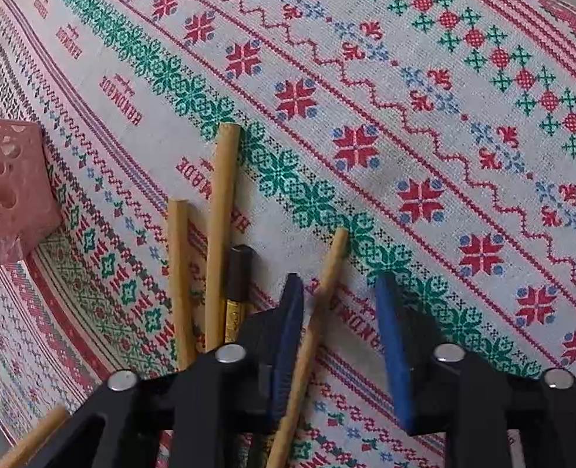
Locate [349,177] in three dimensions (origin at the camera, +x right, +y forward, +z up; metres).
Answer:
(0.020, 0.118, 0.019)

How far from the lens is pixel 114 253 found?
0.16 m

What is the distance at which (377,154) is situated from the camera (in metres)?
0.11

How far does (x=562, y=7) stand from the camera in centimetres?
8.9

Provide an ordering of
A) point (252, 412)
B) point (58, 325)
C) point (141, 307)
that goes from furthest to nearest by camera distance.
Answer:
point (58, 325) > point (141, 307) > point (252, 412)

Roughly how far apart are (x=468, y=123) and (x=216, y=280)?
4.18 inches

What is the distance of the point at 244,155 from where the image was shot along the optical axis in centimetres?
13.2

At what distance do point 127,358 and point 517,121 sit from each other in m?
0.20

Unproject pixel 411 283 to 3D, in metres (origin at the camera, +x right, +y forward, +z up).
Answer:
(0.041, 0.118, -0.017)

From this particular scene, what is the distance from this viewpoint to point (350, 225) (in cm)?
12.2

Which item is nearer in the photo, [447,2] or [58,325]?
[447,2]

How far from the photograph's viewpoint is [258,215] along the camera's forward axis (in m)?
0.13

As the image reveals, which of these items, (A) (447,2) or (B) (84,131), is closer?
(A) (447,2)

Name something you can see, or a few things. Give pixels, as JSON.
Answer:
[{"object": "gold band", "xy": [232, 319]}, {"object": "loose wooden chopstick", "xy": [305, 354]}]

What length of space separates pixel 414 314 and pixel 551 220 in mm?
57

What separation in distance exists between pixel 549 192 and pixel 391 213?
5.5cm

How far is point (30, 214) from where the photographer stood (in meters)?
0.16

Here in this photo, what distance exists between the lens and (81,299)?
0.585 ft
